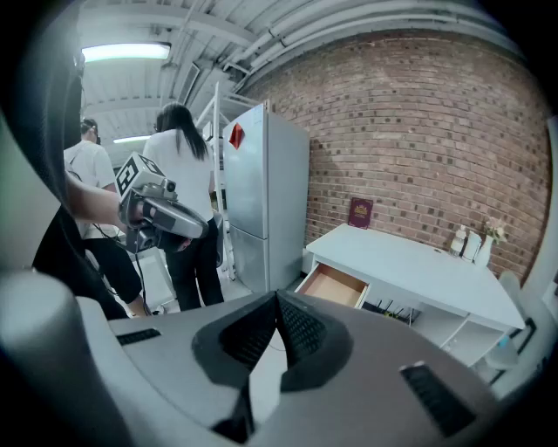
From the camera's point of view, is the surface at 398,257 or the surface at 232,154 farther away?
1) the surface at 398,257
2) the surface at 232,154
Answer: 2
Work out how far the surface at 296,182 is from the camera's viewpoint.
1) 276.6 centimeters
2) 99.7 centimeters
3) 166.1 centimeters
4) 460.8 centimeters
Answer: 2
Estimate depth: the surface at 317,158.
1) 107.1 centimeters
2) 57.9 centimeters
Answer: 1
What's the z-distance of the surface at 285,175 from the camera?
1) 25.1 centimeters
2) 89.3 centimeters
3) 47.4 centimeters
Answer: 2
How long would a straight line from the surface at 398,257 to the surface at 232,154 be?
1) 79.8 centimeters
2) 33.3 centimeters
3) 51.6 centimeters
4) 123.6 centimeters
Answer: 4
depth from camera for the surface at 336,177
1) 100.4 centimeters
2) 155.5 centimeters
Answer: 1
